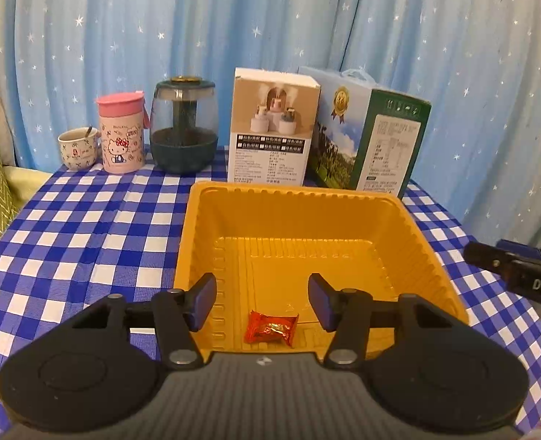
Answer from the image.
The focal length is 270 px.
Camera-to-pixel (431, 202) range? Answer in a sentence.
I'd estimate 51.1 centimetres.
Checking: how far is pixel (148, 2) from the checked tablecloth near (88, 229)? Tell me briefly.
Around 61.5 centimetres.
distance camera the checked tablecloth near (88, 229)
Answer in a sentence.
It's about 31.3 centimetres away.
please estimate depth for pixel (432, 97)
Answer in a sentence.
It's about 61.4 centimetres away.
